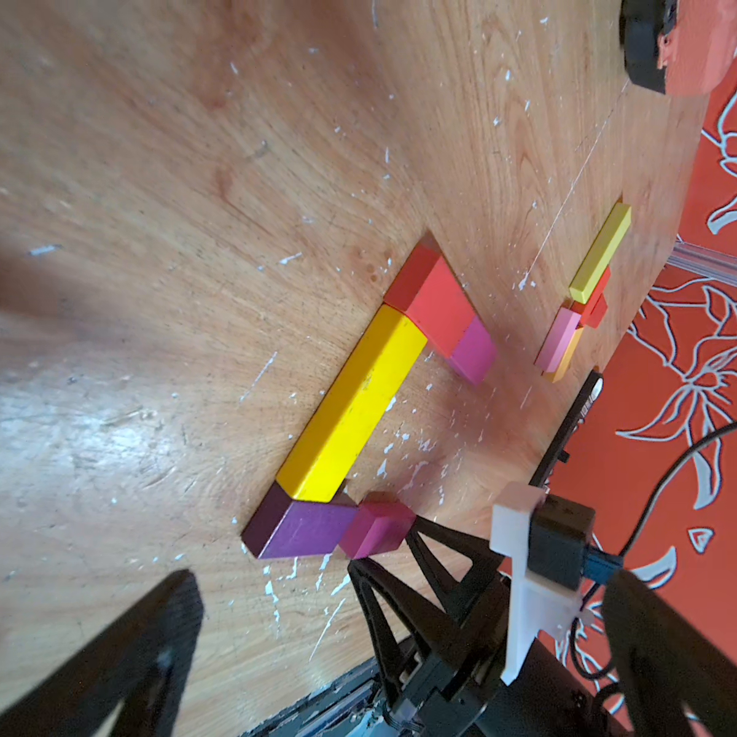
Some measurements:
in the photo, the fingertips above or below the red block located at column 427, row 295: below
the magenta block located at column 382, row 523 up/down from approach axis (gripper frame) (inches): down: 4.8
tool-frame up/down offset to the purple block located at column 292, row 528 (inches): down: 2.4
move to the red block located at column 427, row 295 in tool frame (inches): right: 0.5, then up: 1.0, then forward: 4.6
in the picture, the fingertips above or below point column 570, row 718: above
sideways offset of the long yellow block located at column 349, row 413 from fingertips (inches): left: 0.9
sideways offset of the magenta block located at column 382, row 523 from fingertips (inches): left: 0.4
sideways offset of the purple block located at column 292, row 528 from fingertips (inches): left: 1.9
